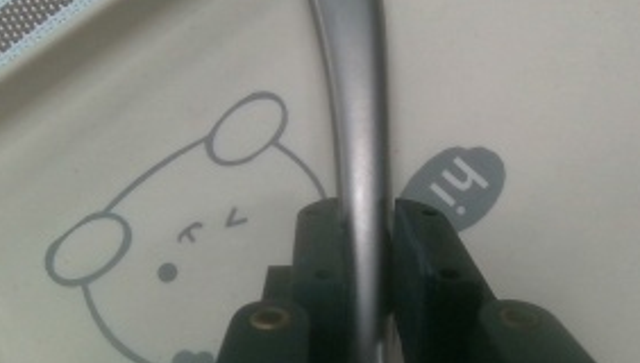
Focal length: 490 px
Could you estimate how far pixel (423, 164) is from the camera? Tell me briefly.
Pixel (423, 164) has a depth from the camera of 12.0 cm.
How far does pixel (221, 307) lie from the point of view of this shot? Tell me briefly.
From the viewpoint of this photo, pixel (221, 307) is 11.3 cm away.
What depth would a depth sensor at the camera report for pixel (110, 218)? Tell me briefly.
Pixel (110, 218) has a depth from the camera of 11.7 cm.
Say the depth of pixel (377, 305). Tell me briefly.
In this image, the depth of pixel (377, 305) is roughly 9.2 cm.
